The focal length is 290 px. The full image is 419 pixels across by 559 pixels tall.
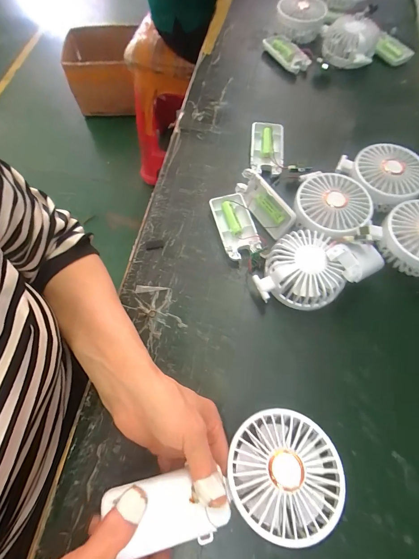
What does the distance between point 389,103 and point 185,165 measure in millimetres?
382

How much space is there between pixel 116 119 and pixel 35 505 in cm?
171.6

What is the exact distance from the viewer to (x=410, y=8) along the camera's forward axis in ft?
1.908

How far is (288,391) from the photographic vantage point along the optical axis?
30.4 centimetres

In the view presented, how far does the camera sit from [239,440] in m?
0.238

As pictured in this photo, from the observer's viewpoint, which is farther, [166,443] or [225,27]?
[225,27]

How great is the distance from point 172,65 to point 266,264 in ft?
2.907

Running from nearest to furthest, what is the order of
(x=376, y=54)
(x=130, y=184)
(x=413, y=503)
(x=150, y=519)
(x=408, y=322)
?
(x=150, y=519) < (x=413, y=503) < (x=408, y=322) < (x=376, y=54) < (x=130, y=184)

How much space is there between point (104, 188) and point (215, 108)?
1589 mm

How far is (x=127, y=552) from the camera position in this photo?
0.201 meters

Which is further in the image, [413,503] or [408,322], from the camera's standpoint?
[408,322]

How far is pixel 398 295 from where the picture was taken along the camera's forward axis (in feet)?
1.117

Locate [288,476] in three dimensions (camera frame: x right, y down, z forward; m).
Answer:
(0.059, 0.148, 0.221)

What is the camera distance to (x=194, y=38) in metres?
0.756

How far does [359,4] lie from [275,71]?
0.227 meters

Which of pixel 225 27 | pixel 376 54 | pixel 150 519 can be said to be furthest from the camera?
pixel 225 27

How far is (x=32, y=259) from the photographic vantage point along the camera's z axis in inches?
10.54

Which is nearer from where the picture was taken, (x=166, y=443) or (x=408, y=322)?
(x=166, y=443)

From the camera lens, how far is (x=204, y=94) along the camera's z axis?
1.616 ft

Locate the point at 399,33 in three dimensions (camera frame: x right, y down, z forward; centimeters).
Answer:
(37.8, -49.0, 58.7)

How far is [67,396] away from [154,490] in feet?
0.459

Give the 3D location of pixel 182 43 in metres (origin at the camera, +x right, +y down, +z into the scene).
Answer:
(-0.074, -0.658, 0.821)

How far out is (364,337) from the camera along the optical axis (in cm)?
32.4
